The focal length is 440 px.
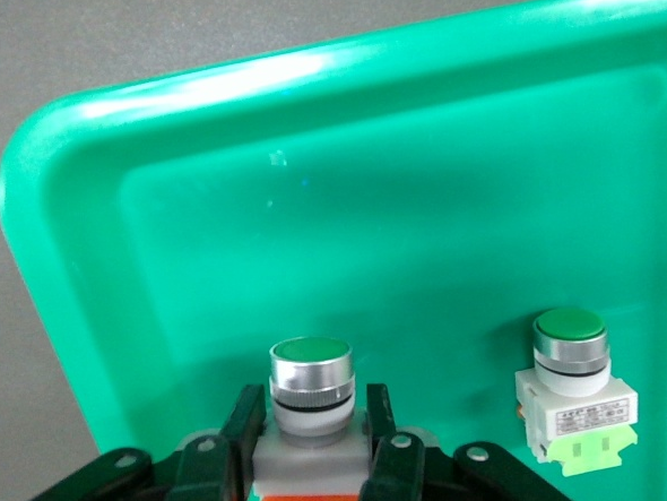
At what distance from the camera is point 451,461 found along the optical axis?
0.367ft

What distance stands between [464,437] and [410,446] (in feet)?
0.337

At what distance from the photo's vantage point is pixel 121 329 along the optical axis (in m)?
0.161

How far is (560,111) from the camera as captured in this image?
0.535 feet

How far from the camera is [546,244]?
0.177m

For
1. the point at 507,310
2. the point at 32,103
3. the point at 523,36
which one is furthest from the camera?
the point at 507,310

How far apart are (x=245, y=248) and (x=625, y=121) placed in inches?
6.06

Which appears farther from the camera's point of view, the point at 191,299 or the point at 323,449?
the point at 191,299

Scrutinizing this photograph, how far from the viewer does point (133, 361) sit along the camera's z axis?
165 mm

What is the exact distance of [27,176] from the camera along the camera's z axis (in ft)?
0.437

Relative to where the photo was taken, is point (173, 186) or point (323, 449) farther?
point (173, 186)

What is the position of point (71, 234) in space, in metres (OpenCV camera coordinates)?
(-0.086, -0.005, 0.146)

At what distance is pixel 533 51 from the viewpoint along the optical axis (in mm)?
135

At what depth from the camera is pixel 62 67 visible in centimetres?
15.4

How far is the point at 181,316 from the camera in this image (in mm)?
178

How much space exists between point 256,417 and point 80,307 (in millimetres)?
69

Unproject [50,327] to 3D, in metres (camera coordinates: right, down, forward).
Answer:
(-0.094, 0.026, 0.146)

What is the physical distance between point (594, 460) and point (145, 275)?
195mm

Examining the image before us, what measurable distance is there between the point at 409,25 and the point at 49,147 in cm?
11.3

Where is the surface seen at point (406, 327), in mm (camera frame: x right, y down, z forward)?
(31, 33, 184)

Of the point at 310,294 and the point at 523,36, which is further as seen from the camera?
the point at 310,294

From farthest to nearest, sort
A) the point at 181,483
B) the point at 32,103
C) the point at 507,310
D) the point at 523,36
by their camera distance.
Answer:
the point at 507,310
the point at 32,103
the point at 523,36
the point at 181,483

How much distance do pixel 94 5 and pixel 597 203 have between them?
19.8 centimetres
